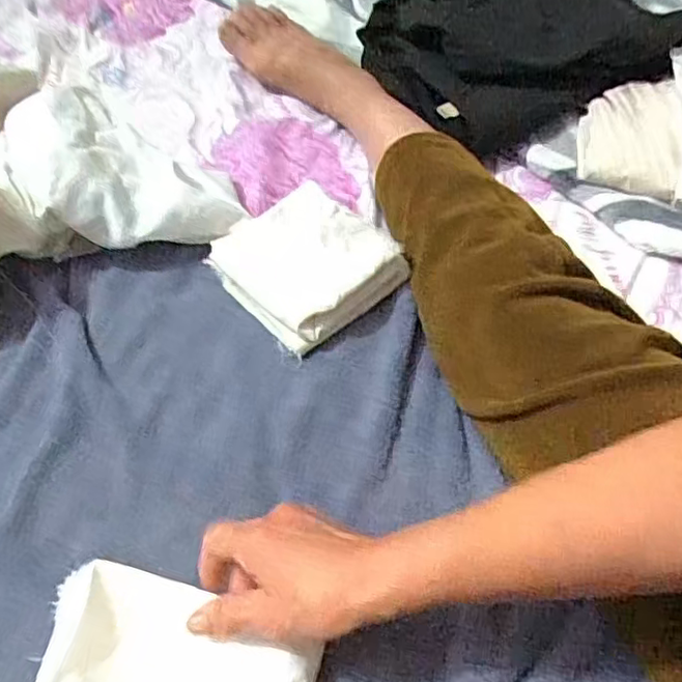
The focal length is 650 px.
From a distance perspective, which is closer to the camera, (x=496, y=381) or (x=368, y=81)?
(x=496, y=381)

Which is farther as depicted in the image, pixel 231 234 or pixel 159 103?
pixel 159 103

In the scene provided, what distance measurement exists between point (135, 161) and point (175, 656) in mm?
424

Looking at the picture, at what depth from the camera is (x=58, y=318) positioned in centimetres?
58.0

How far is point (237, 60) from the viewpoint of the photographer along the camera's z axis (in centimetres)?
78.5

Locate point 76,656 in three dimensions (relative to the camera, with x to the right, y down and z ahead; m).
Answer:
(-0.149, 0.178, 0.368)

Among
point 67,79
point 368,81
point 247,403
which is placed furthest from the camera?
point 67,79

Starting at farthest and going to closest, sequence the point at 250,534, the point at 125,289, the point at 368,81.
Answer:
the point at 368,81 > the point at 125,289 > the point at 250,534

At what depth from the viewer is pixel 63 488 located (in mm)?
487

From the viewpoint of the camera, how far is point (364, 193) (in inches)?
26.70

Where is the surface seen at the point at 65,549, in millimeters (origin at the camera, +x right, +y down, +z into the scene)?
(-195, 148, 462)

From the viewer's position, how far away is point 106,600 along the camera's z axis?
0.393 m

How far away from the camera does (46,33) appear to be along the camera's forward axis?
838 mm

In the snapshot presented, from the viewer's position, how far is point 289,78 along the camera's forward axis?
0.765m

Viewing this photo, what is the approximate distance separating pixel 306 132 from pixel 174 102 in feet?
0.542

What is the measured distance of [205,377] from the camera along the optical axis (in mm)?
545

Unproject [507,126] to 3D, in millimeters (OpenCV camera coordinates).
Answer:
(176, -227, 692)

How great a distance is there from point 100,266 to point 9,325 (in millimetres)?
94

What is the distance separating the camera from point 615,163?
631 mm

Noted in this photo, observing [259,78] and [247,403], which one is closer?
[247,403]

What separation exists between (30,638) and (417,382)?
33.2 cm

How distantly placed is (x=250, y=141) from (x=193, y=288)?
0.692ft

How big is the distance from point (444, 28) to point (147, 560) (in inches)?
23.85
